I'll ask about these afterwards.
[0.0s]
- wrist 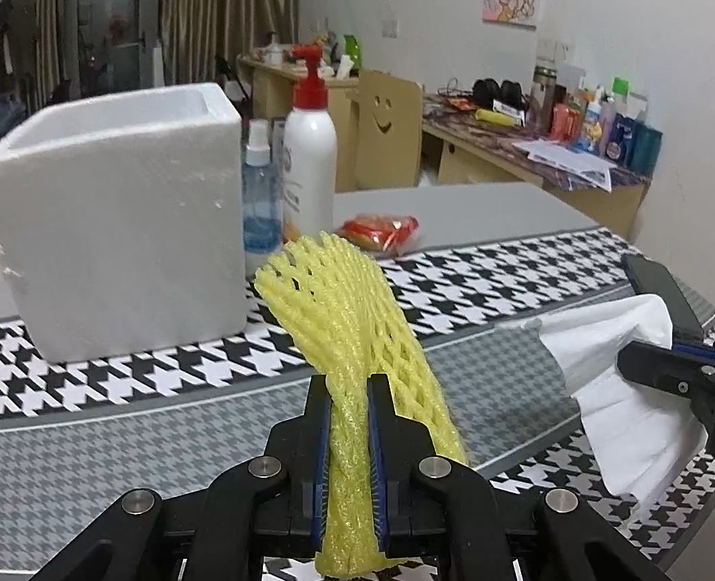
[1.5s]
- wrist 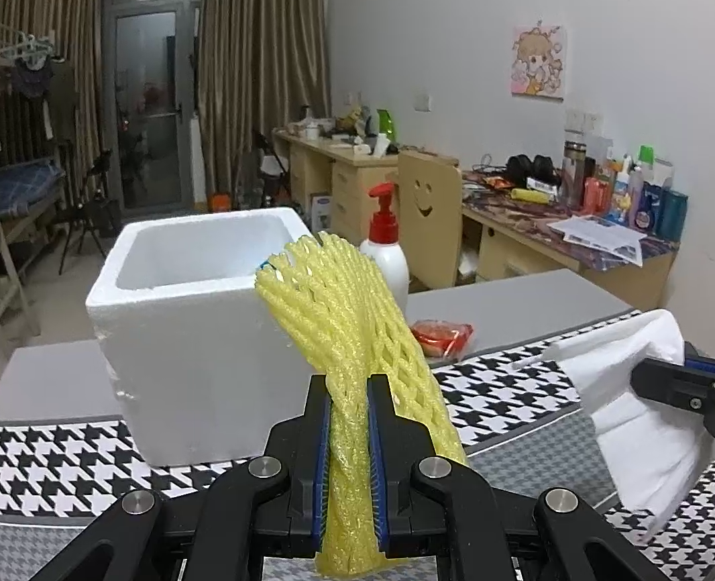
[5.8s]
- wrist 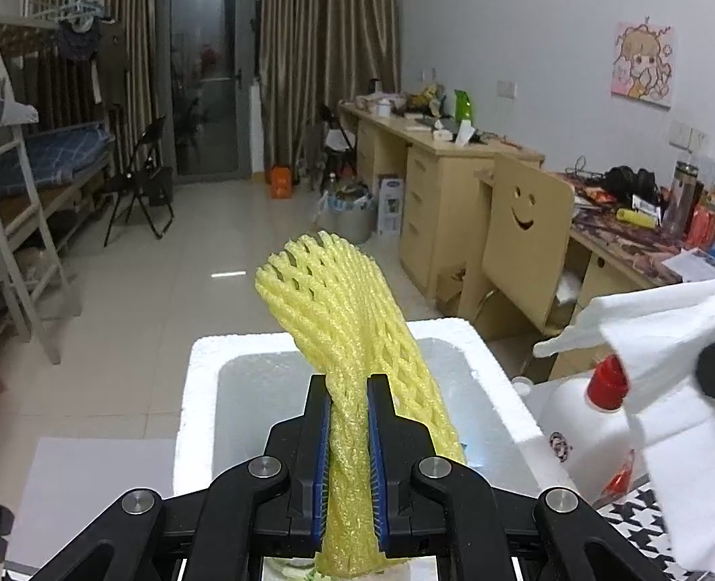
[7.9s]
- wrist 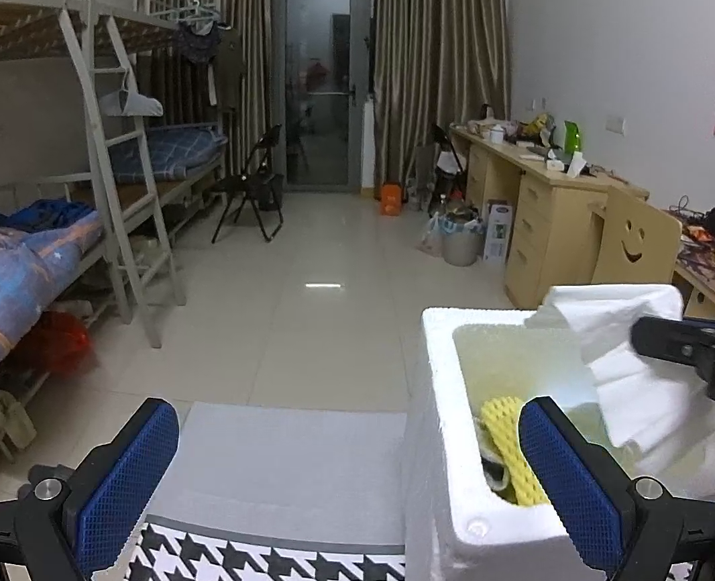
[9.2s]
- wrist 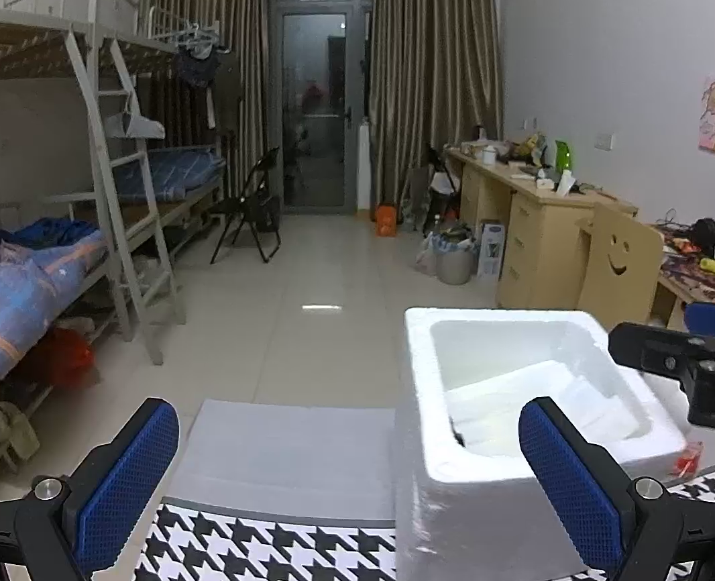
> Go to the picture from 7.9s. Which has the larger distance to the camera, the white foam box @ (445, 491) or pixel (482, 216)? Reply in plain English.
Pixel (482, 216).
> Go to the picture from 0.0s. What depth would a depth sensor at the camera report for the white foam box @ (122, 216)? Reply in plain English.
Somewhere near 21.0 centimeters.
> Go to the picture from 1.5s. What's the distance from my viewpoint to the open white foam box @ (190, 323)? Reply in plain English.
Roughly 24.9 centimeters.
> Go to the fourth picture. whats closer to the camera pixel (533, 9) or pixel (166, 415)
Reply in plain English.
Pixel (166, 415).
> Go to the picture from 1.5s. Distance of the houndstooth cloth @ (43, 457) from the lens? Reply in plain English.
Depth: 27.4 centimeters.
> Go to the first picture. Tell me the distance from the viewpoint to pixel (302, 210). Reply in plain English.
The depth is 33.7 centimeters.
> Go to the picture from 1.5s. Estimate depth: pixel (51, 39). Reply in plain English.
Close to 225.4 centimeters.
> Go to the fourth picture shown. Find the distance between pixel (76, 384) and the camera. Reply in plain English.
Pixel (76, 384) sits about 137.1 centimeters away.
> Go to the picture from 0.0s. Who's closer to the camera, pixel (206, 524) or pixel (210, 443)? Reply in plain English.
Pixel (206, 524), I think.
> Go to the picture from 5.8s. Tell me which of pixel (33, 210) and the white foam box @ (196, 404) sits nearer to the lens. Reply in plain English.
The nearer one is the white foam box @ (196, 404).
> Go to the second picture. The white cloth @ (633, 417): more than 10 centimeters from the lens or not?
yes
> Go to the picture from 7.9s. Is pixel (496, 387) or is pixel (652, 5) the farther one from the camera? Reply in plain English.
Pixel (652, 5) lies farther out.
